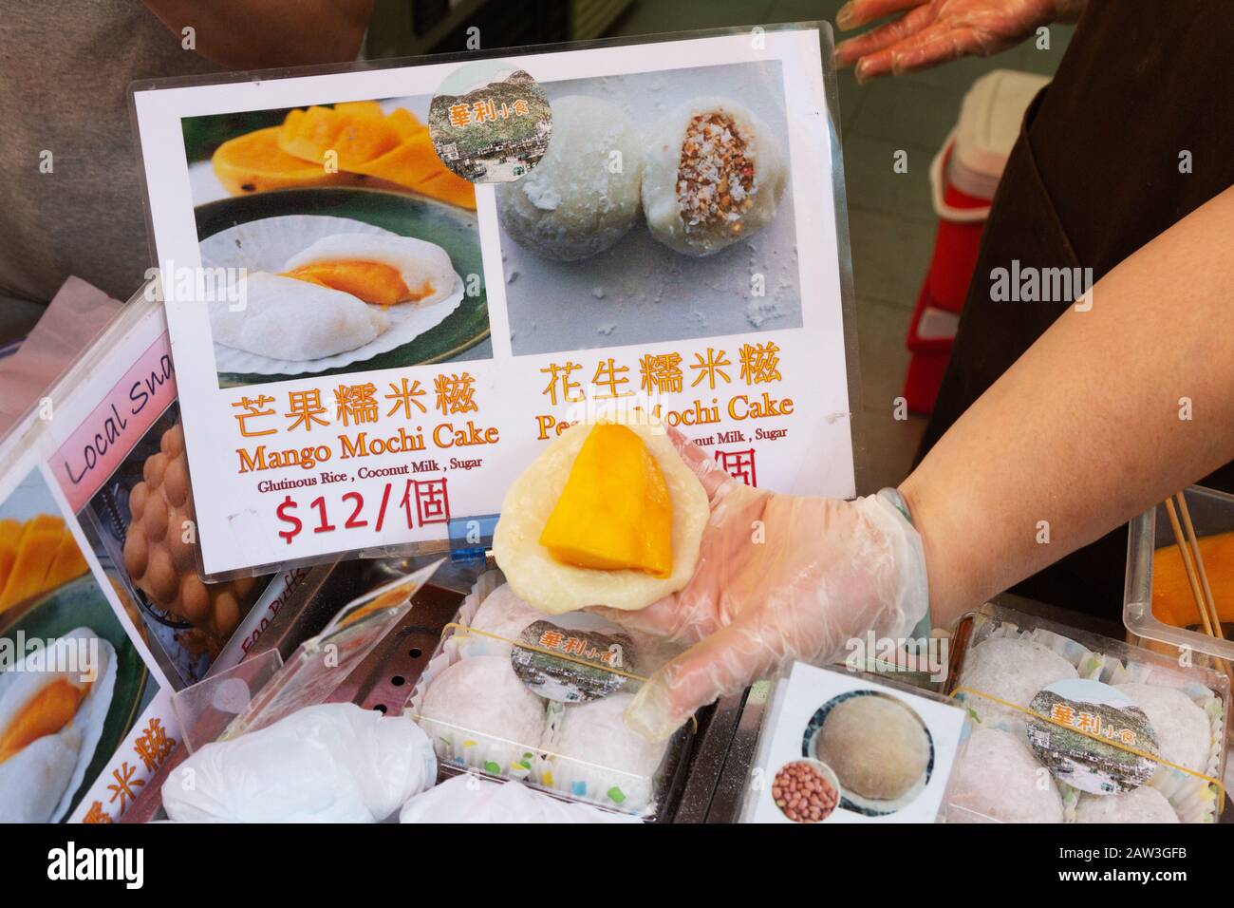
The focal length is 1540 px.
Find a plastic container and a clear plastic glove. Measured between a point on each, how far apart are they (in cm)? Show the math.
Plastic container: at (547, 705), depth ≈ 72.5 cm
Clear plastic glove: at (775, 591), depth ≈ 71.9 cm
Gap across the image ≈ 12.0 cm
Depth gap = 72.5 − 71.9 = 0.6 cm
Total distance = √(gap across the image² + depth gap²) = √(12.0² + 0.6²) = 12.0 cm
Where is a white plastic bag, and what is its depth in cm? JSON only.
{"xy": [307, 769], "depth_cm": 66.3}
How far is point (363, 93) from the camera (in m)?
0.729
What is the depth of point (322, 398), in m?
0.737
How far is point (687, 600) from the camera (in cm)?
73.2
